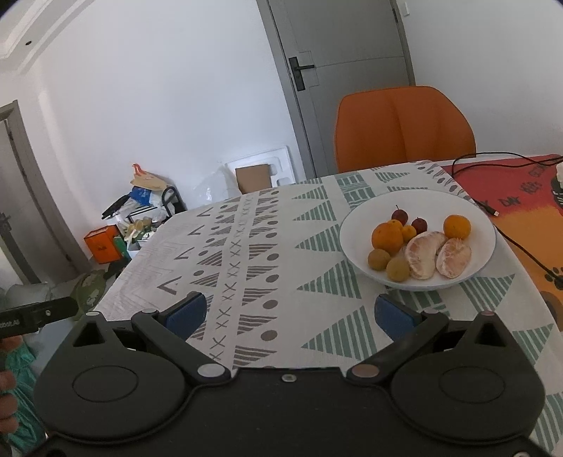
The picture puts the surface at x=91, y=162 at a depth of 5.9 ft.
The surface at x=323, y=76 and the surface at x=460, y=416 are 5.8 ft apart.
Between the surface at x=111, y=87 and the surface at x=460, y=416, the nearer to the camera turns out to be the surface at x=460, y=416.
Measured in 3D, the distance from the surface at x=342, y=339 to the surface at x=91, y=162 is 8.3 ft.
The distance from the camera to the surface at x=323, y=76 is 4.8 ft.
The surface at x=165, y=238 sits 1.8 ft from the camera.
The real-world distance between the surface at x=297, y=107 and the surface at x=165, y=238 is approximately 4.5 ft.
Relative to the camera, the surface at x=297, y=107 sits at a depth of 5.2 ft.
